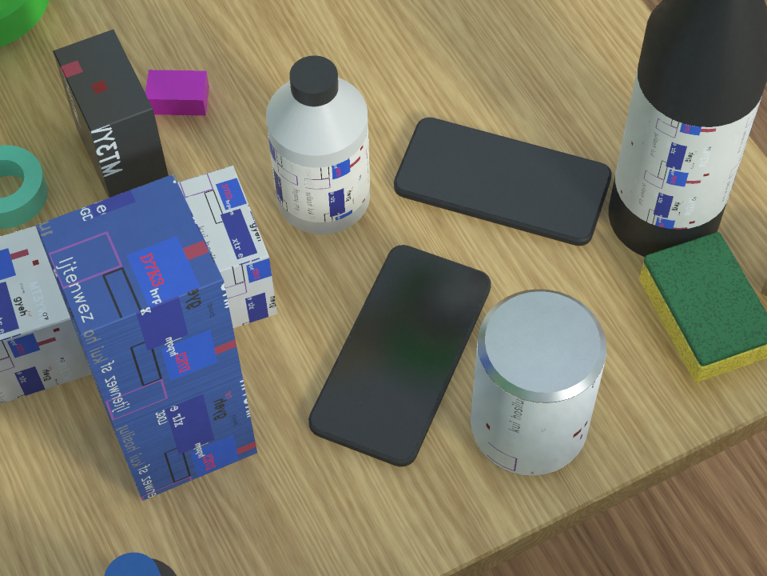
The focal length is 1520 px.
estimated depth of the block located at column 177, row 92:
1077mm
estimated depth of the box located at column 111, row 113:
981mm
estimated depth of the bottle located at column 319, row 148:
955mm
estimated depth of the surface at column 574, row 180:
1046mm
